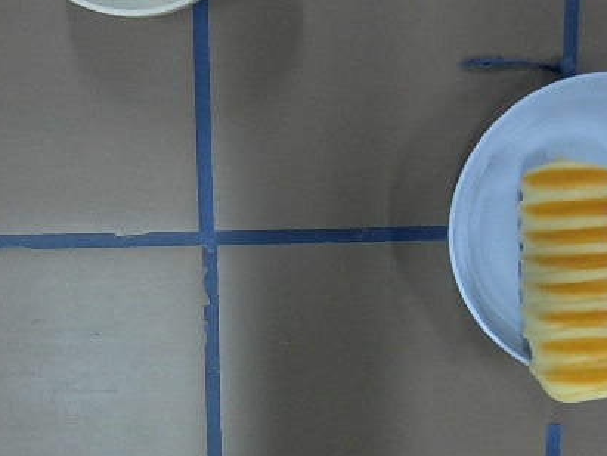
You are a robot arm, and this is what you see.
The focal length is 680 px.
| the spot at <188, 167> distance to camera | 45.9 centimetres. |
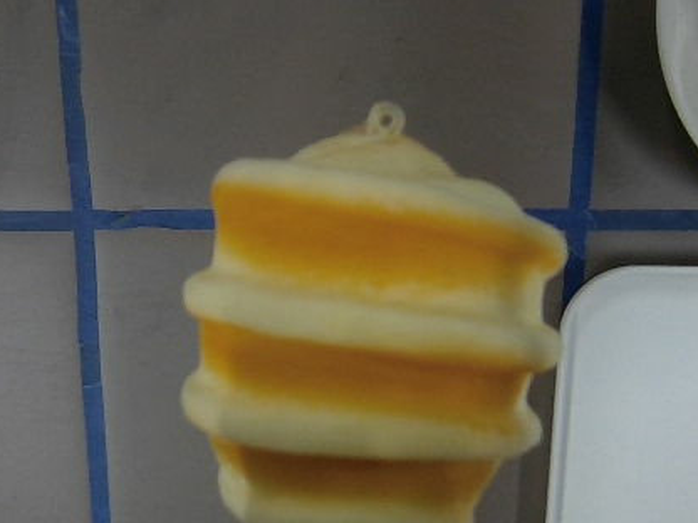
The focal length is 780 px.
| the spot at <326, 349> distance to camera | 10.9 centimetres. |
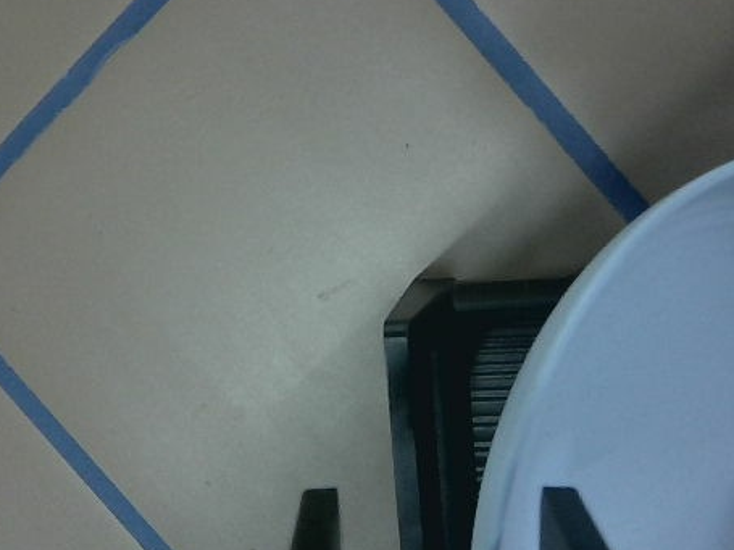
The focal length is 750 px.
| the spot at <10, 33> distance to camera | 30.1 centimetres. |
